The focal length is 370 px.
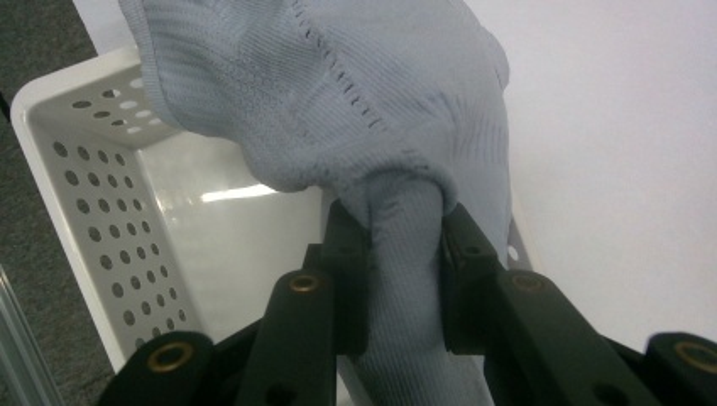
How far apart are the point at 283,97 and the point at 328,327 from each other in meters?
0.060

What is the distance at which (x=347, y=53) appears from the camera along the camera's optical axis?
90mm

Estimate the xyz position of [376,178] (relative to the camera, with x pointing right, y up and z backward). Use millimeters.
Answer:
(4, 6, -90)

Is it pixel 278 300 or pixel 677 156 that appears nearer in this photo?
pixel 278 300

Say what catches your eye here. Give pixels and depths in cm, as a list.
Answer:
- cloth (339, 93): 9.0 cm

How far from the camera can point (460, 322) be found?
0.263 ft

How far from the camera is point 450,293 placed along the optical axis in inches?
3.19

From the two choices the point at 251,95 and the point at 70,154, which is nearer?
the point at 251,95

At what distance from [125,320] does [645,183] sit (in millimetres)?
363

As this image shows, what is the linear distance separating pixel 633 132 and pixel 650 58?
0.197 ft

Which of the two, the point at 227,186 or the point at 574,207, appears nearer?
the point at 227,186

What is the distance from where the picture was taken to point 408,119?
0.090 meters

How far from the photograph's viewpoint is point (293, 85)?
0.304 feet

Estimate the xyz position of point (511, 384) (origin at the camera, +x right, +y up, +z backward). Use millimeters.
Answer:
(27, -32, -64)

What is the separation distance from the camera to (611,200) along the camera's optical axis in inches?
11.16

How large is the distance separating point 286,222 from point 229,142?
6.8cm

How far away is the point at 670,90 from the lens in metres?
0.288

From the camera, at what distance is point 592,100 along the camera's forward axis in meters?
0.281
